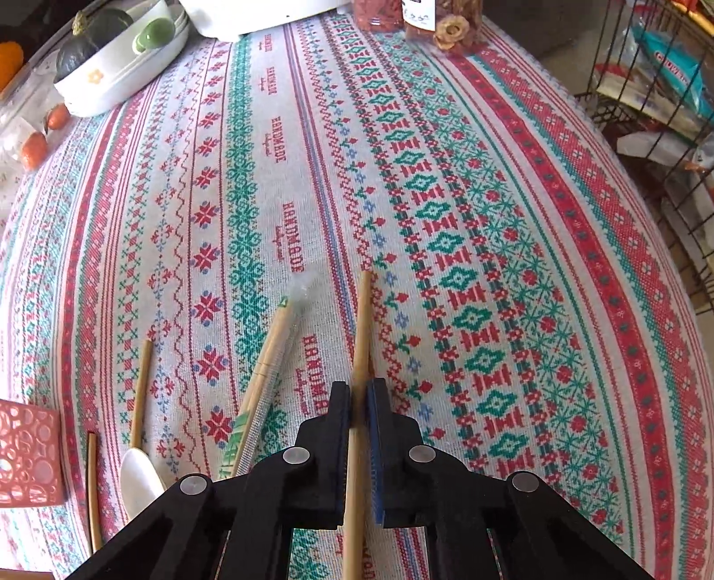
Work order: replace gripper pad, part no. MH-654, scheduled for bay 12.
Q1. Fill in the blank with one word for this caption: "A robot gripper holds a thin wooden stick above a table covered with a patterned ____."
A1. Tablecloth

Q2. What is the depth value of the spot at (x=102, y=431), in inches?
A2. 5 inches

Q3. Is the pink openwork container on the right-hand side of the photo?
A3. No, it's on the left

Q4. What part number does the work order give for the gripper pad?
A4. MH-654

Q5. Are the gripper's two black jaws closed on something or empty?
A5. The jaws are closed on a thin wooden stick.

